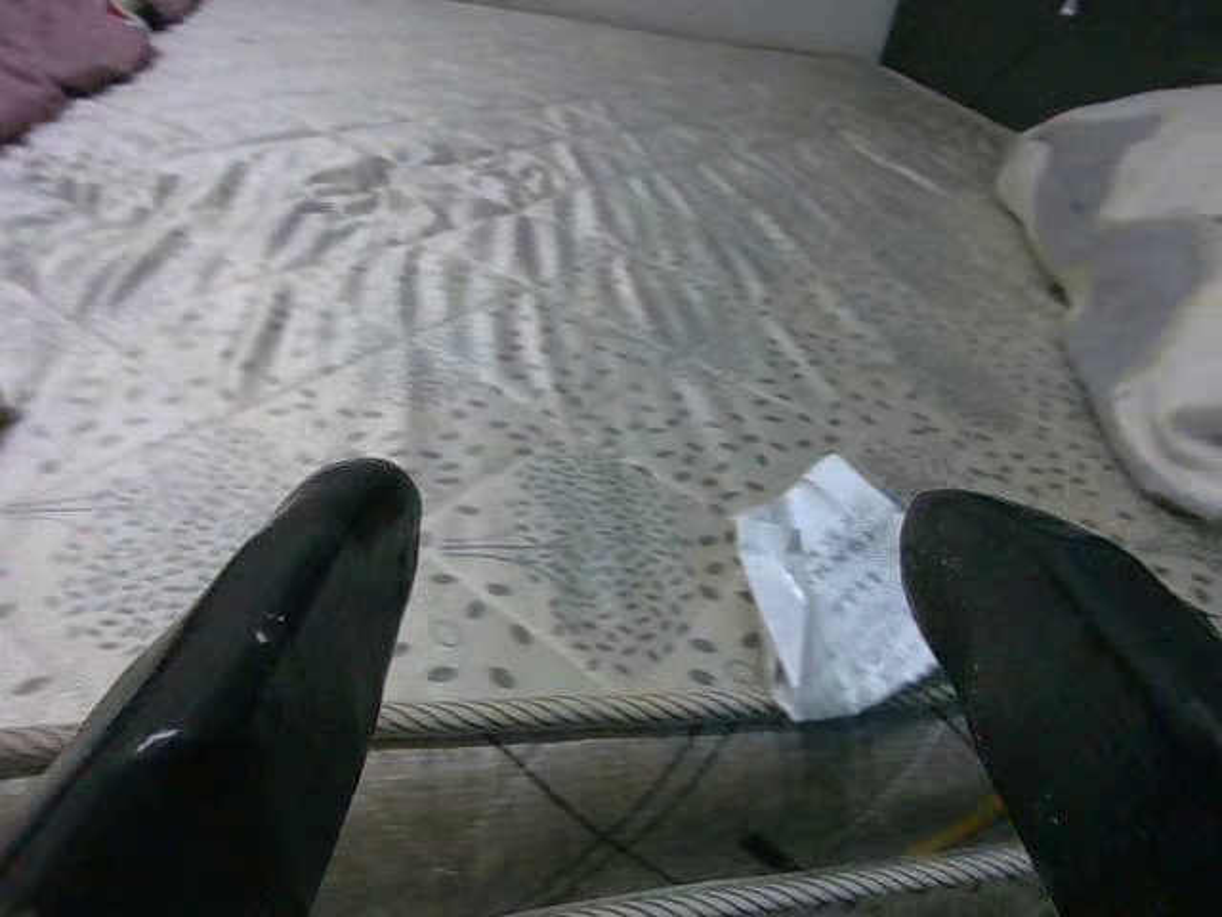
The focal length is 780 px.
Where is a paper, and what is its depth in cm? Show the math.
Location: (816, 549)
Edge pixels: (806, 473), (863, 709)
Apparent size = √((863 − 806)² + (709 − 473)²) = 243 px
Actual size ≈ 8.2 cm
Depth = focal length × actual size / apparent size = 780 × 8.2 / 243 = 26.3 cm
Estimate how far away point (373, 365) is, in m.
0.355
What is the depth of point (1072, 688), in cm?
6.9
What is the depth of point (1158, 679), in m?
0.061
